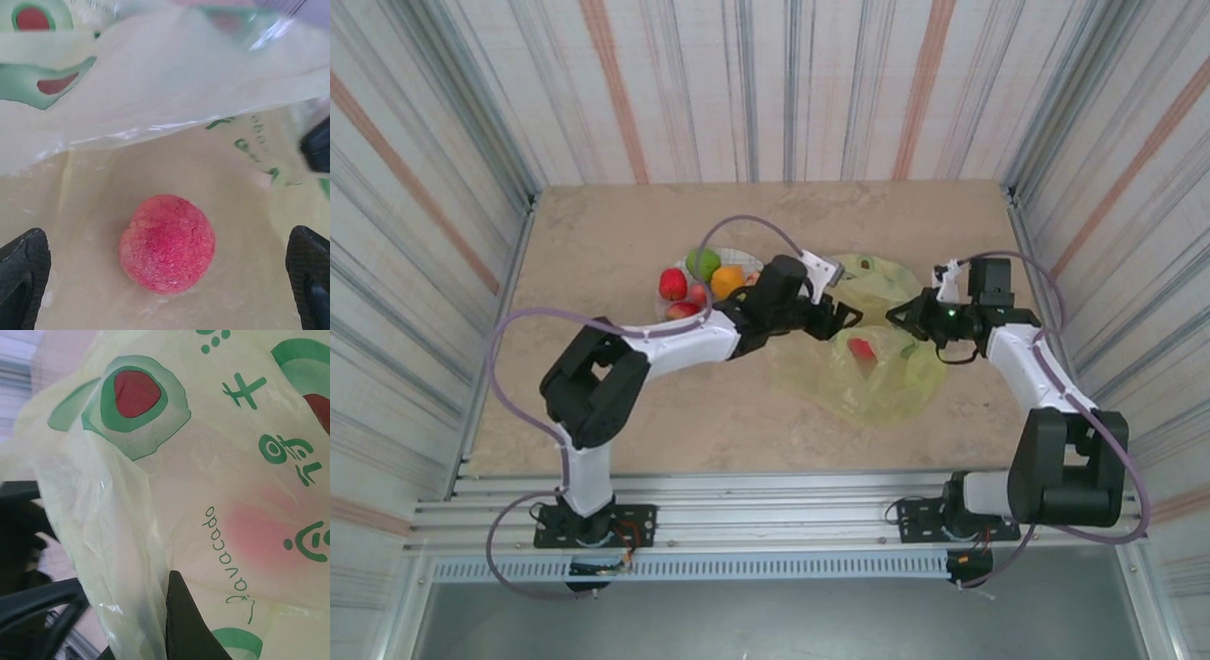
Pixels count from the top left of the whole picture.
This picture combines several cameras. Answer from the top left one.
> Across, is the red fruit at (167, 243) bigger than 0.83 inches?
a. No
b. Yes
b
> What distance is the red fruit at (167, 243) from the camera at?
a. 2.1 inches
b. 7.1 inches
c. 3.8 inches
b
